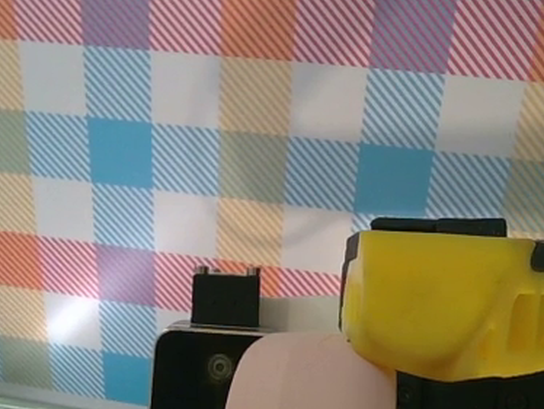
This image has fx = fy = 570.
Of the surface at (402, 390) and the surface at (22, 111), the shallower in depth is the surface at (402, 390).
Of the surface at (178, 345) and the surface at (60, 168), the shallower in depth is the surface at (178, 345).
Between the surface at (326, 143) and the surface at (178, 345), the distance is 54 cm.
